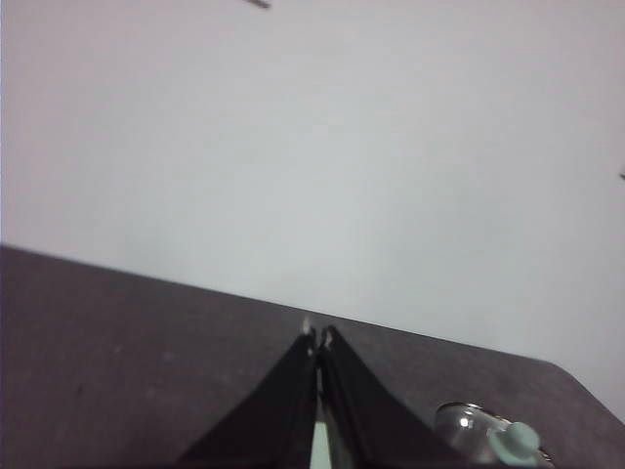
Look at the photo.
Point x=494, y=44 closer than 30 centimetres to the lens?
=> no
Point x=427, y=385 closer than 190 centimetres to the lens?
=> yes
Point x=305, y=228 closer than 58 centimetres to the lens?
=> no
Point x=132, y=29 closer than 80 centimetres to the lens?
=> yes
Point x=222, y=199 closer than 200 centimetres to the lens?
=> yes
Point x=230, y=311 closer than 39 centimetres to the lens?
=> no
